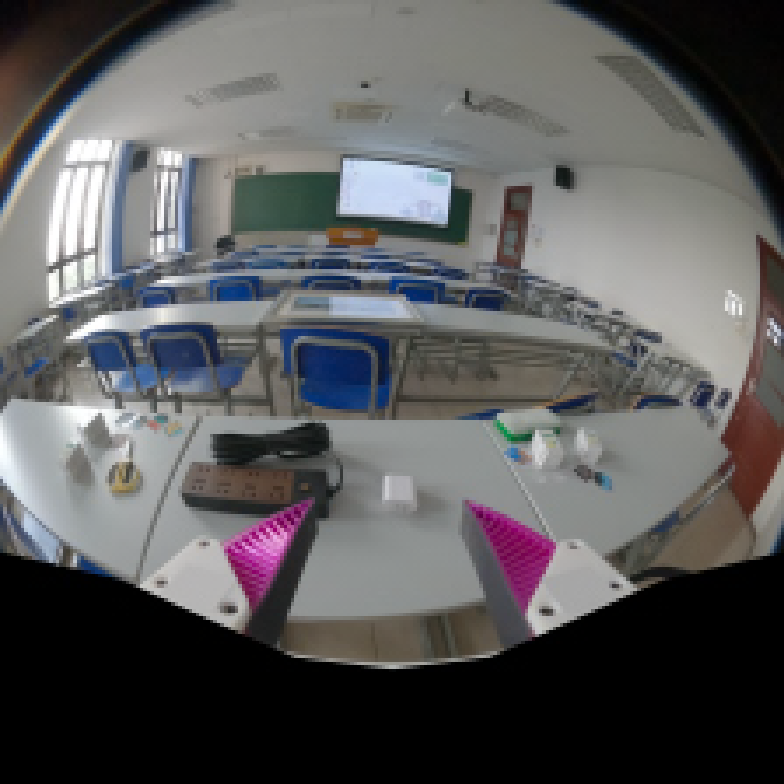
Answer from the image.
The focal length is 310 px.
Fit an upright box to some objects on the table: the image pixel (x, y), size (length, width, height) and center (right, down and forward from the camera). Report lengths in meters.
- white power adapter: [397, 491], [0.053, 0.045, 0.031], [0.010, 0.155, 0.438] m

